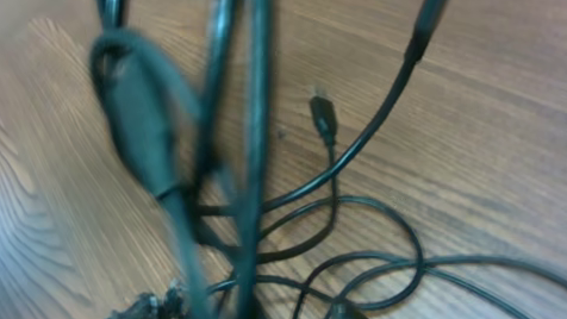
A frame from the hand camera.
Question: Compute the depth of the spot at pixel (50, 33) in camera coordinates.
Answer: 667 mm

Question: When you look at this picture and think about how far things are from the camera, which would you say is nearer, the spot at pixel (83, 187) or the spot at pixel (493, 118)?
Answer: the spot at pixel (493, 118)

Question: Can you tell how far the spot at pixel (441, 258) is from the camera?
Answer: 273 mm

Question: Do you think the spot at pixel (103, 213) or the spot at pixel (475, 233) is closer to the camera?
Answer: the spot at pixel (475, 233)

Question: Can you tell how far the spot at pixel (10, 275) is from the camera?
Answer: 373 mm

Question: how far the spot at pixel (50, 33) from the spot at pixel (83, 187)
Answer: 409 mm

